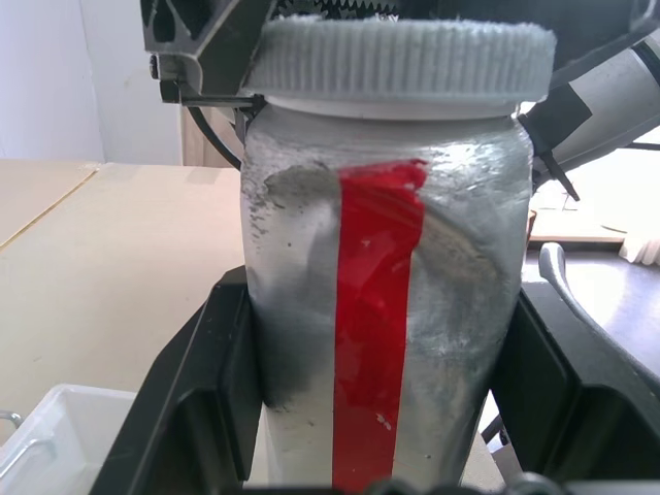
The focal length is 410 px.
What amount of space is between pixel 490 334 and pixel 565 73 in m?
0.04

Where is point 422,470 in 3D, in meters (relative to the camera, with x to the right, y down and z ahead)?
(0.018, 0.044, 0.081)

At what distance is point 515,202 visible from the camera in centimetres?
6.3

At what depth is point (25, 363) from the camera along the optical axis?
232 millimetres

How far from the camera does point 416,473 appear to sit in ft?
0.27

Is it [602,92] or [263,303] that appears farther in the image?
[602,92]

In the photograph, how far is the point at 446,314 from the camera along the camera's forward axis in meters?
0.06

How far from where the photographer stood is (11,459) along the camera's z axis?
0.15 metres

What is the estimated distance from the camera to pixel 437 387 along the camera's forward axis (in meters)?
0.07

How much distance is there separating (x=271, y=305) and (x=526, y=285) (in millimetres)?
47

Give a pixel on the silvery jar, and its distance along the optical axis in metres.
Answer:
[298,309], 0.066 metres

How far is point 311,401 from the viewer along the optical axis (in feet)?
0.24

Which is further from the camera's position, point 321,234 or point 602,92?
point 602,92

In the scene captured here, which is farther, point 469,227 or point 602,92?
point 602,92

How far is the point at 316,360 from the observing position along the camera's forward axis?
69 millimetres

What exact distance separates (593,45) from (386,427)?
0.242ft

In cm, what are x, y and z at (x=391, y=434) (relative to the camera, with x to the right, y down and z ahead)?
(1.1, 3.4, 7.5)

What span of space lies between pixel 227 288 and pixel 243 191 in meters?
0.02
